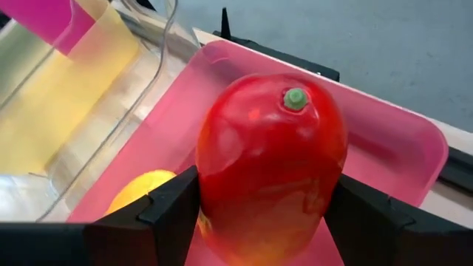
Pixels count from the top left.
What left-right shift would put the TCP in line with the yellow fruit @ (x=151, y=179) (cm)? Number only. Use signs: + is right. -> -7.6
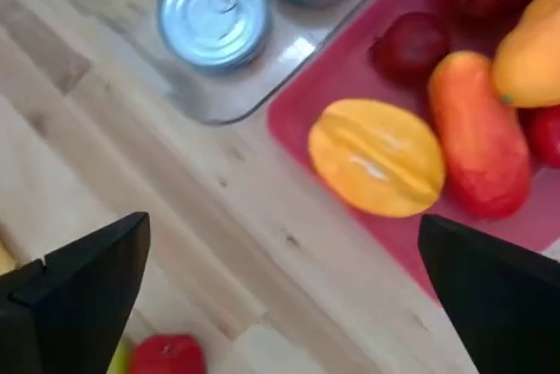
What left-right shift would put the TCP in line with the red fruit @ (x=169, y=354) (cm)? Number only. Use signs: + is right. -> -7.3
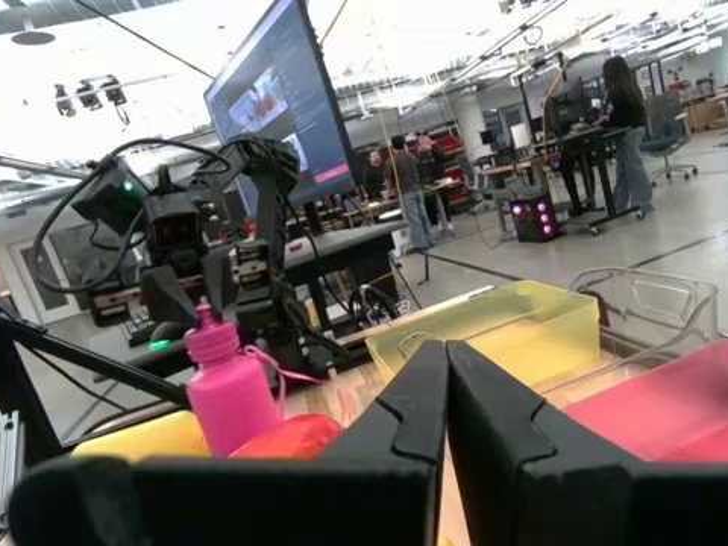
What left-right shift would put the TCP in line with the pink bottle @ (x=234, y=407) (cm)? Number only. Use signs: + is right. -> -15.5
